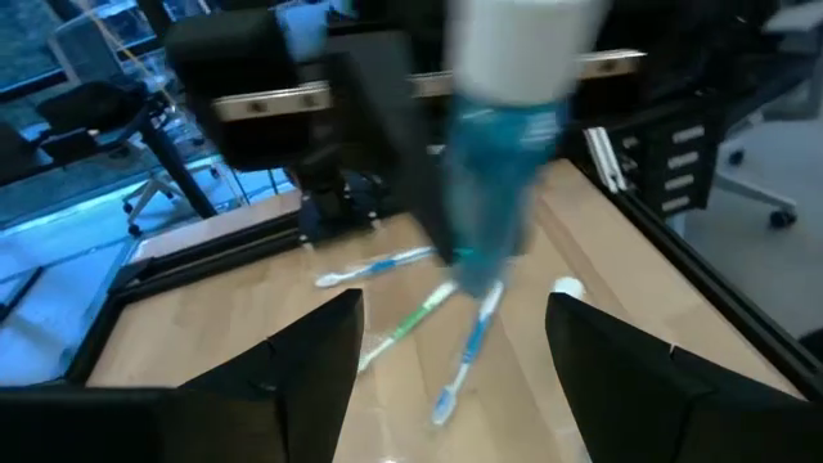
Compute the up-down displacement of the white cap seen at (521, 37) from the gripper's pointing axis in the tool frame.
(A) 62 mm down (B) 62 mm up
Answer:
B
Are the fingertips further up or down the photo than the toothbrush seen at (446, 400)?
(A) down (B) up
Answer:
B
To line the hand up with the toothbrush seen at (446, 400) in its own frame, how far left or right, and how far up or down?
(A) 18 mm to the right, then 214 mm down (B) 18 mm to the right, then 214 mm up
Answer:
A
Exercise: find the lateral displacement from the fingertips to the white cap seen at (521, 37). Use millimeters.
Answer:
7 mm to the right.
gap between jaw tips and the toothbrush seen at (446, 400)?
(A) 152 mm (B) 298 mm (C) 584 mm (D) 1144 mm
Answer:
B
